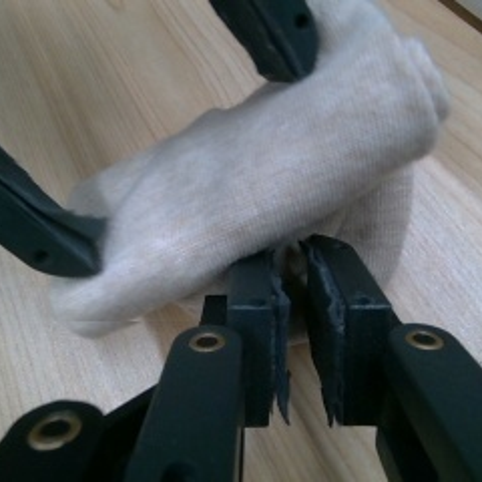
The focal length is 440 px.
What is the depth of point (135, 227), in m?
0.085
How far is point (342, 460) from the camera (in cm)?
10.0
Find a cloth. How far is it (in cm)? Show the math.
Location: (284, 165)
Edge pixels: (115, 326), (435, 70)
Size in the image = sqrt((435 - 115)^2 + (326 - 70)^2) = 410 px
Real size ≈ 7.8 cm
Distance = focal length * real size / size in the image = 440 * 7.8 / 410 = 8.4 cm
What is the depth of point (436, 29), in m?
0.149
